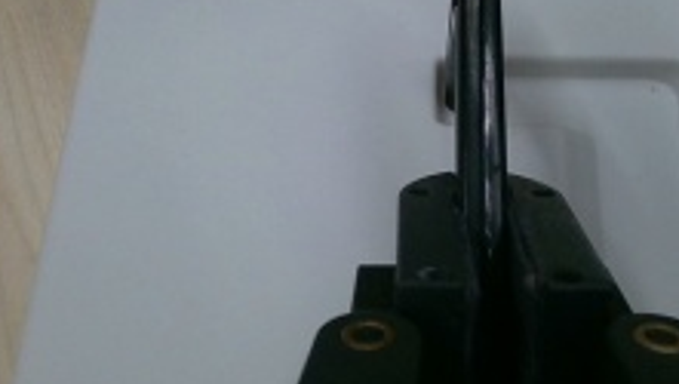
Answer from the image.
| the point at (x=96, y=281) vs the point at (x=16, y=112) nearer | The point at (x=96, y=281) |
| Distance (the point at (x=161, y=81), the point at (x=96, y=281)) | 47 mm |
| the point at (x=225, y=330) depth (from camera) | 140 mm |
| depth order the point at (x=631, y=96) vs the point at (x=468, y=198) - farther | The point at (x=631, y=96) |
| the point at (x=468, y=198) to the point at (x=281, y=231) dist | 60 mm |
